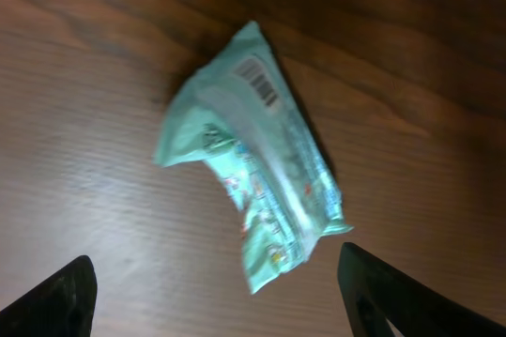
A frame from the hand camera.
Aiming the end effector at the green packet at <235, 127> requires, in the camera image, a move up.
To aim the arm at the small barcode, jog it nineteen millimetres right and fifty-four millimetres up.
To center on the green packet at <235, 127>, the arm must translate right.
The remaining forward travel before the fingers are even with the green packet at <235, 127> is fifty-four millimetres.
